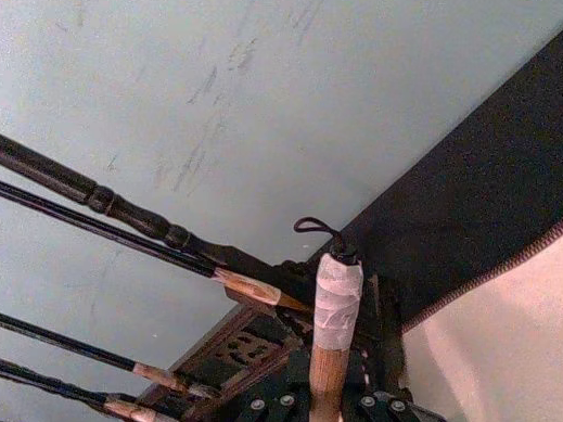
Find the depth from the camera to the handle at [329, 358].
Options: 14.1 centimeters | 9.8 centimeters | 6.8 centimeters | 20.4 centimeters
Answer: 14.1 centimeters
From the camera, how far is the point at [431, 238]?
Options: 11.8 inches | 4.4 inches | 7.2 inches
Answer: 11.8 inches
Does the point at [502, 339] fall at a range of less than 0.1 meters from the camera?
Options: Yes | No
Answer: No
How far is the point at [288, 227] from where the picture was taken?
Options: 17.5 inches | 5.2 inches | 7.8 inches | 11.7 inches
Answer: 17.5 inches
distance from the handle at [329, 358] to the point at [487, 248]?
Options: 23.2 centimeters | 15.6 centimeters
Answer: 15.6 centimeters
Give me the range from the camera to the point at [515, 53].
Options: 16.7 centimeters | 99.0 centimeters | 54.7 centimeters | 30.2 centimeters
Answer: 30.2 centimeters
